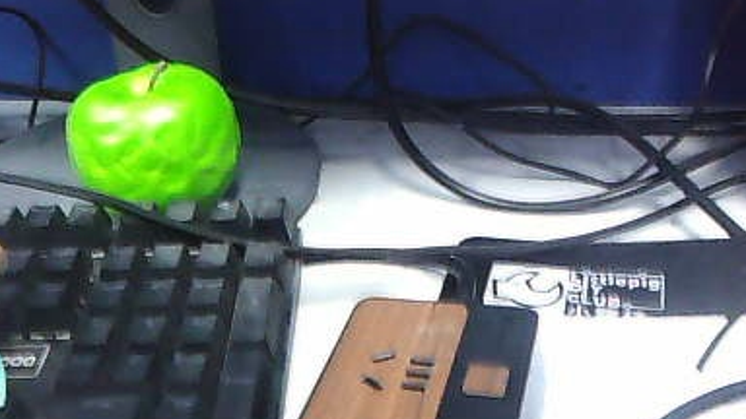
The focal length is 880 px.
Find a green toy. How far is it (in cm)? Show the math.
Location: (154, 128)
Edges: (68, 152), (236, 120)
Span in pixels = sqrt((236 - 68)^2 + (152 - 120)^2) = 171 px
Actual span ≈ 7.8 cm
Depth = focal length * actual span / span in pixels = 880 * 7.8 / 171 = 40.1 cm
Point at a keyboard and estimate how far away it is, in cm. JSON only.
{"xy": [142, 334], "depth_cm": 31.7}
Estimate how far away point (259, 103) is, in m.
0.54
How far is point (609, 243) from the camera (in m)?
0.41
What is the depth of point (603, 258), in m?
0.40
